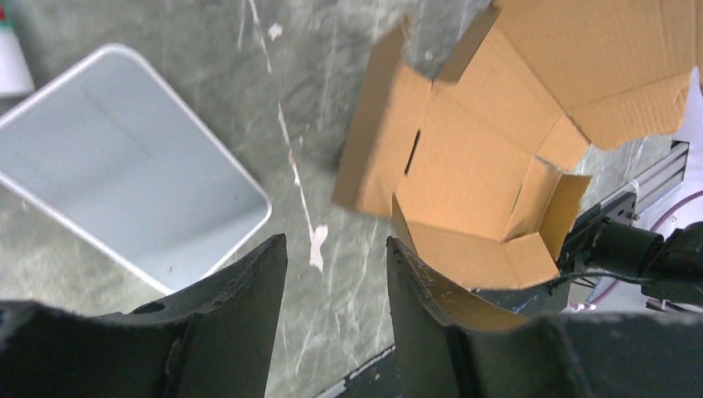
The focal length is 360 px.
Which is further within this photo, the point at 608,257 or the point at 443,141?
the point at 608,257

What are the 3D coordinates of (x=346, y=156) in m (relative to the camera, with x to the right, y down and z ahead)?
(-0.002, -0.027, 0.219)

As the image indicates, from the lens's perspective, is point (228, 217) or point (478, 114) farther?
point (478, 114)

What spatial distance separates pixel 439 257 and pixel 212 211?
15.9 cm

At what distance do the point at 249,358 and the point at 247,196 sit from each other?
10.2 centimetres

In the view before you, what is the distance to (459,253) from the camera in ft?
0.920

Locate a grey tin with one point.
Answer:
(124, 191)

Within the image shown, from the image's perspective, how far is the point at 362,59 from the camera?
224mm

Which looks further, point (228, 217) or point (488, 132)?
point (488, 132)

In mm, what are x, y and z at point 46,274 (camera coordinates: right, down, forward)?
(-142, 34, 164)

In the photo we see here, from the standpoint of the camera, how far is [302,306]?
247 mm

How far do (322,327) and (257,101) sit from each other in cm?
16.5

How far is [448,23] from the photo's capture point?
253mm

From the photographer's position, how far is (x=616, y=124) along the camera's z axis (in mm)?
303

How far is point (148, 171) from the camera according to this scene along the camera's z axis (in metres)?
0.158

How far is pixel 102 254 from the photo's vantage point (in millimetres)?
175

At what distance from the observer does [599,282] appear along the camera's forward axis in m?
0.510

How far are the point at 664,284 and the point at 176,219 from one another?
46.4 centimetres
